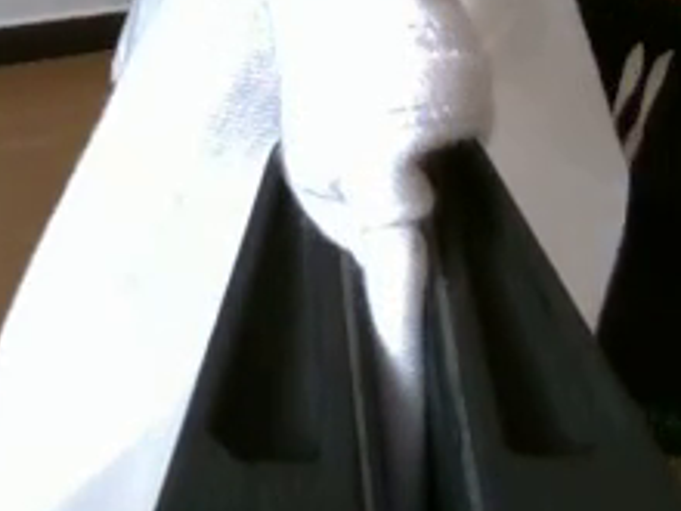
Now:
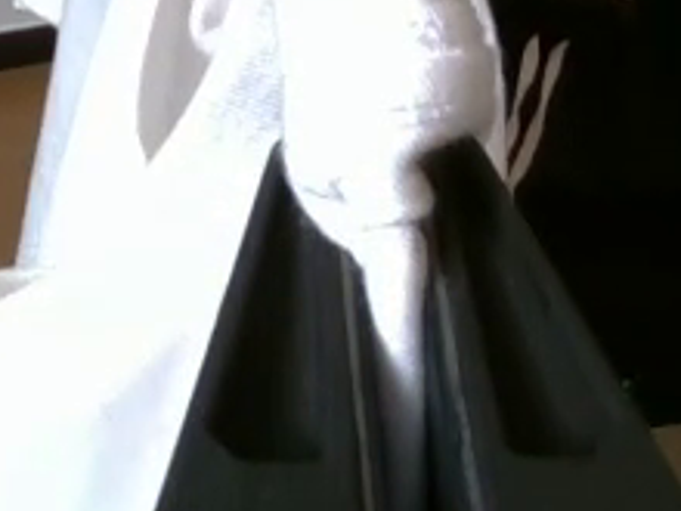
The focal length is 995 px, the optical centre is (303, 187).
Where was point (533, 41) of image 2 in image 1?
[637, 51]
